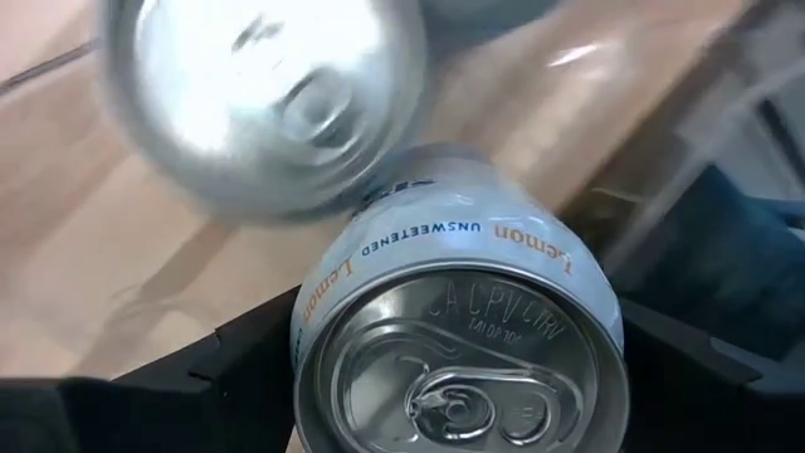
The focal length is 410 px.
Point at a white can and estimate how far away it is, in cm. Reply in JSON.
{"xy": [459, 340], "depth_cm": 7.0}
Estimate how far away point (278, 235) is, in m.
0.210
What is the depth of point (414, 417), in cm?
7.3
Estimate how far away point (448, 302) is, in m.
0.069
